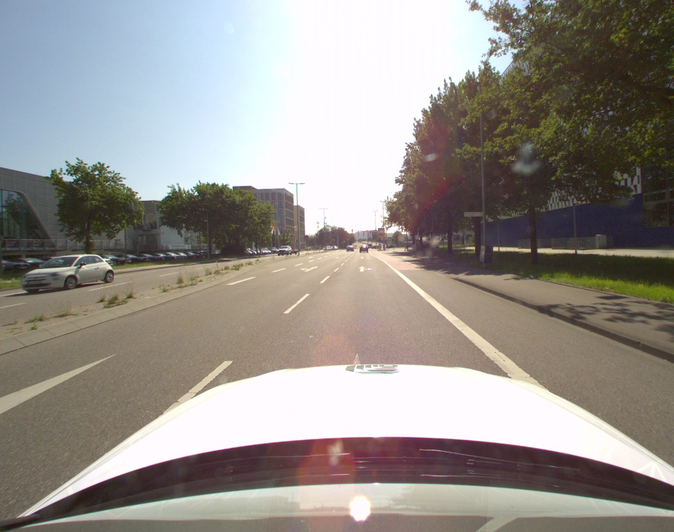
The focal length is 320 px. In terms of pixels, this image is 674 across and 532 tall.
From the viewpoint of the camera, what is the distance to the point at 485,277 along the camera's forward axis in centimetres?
1260

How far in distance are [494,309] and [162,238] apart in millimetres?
72276

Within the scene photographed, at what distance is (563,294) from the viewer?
782 centimetres

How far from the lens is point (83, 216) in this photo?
27614 millimetres

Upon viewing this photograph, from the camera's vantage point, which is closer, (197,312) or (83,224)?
(197,312)

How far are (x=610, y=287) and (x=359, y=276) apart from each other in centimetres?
971

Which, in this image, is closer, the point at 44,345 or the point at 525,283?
the point at 44,345

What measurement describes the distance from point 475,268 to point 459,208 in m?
11.6

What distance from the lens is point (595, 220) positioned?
101 feet

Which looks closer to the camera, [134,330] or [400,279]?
[134,330]

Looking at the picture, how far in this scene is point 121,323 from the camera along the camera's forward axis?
23.1 ft

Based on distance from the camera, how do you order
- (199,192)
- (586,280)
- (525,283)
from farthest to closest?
1. (199,192)
2. (525,283)
3. (586,280)

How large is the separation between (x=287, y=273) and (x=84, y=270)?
900 centimetres

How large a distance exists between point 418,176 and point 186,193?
32948mm

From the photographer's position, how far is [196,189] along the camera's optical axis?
44.3 metres

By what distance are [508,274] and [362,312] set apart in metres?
8.90

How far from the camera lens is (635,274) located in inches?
445

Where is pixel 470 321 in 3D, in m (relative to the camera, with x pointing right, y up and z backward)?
(2.64, -1.06, -6.13)

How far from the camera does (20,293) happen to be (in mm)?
15281

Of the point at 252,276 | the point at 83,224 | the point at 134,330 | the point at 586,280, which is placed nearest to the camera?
the point at 134,330

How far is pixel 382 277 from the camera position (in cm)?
1495

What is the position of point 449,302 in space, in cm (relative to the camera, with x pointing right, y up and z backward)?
(295, -93, -816)

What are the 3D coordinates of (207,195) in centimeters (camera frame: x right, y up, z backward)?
(-1787, 983, -4633)
